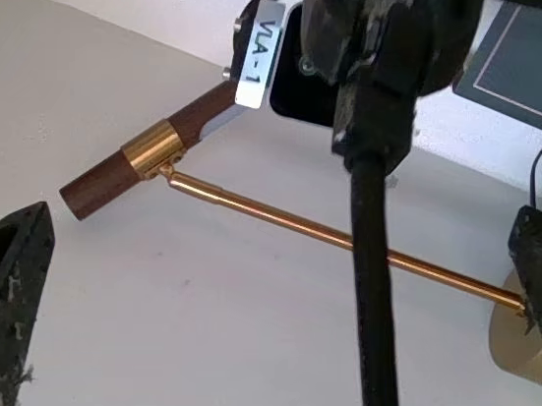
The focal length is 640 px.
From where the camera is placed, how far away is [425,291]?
0.646 meters

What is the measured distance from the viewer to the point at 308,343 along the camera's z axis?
1.892 ft

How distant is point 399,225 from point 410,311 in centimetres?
10.7

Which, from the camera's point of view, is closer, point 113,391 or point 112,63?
point 113,391

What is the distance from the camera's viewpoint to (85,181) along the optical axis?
21.80 inches

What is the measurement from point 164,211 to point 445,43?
526 mm

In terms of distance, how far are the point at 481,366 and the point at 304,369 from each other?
0.175m

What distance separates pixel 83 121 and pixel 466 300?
440 mm

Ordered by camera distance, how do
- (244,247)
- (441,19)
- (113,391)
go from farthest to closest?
(244,247), (113,391), (441,19)

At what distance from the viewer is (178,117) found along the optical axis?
56.7 cm

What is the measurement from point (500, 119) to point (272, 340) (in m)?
0.357

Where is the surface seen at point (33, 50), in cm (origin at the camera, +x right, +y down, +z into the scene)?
(-27.3, -17.4, 73.0)

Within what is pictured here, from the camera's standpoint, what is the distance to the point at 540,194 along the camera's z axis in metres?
0.758

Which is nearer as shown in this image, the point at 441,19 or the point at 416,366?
the point at 441,19

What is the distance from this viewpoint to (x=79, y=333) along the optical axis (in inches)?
20.69

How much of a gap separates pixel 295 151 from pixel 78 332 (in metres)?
0.326

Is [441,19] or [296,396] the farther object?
[296,396]

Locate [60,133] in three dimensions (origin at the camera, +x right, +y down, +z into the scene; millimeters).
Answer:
(-221, -72, 660)

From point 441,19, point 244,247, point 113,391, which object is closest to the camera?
point 441,19

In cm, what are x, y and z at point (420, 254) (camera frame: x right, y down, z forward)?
(15.5, 5.5, 67.6)

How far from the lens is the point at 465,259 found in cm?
69.0

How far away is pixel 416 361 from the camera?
23.20 inches

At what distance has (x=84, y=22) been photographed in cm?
78.1
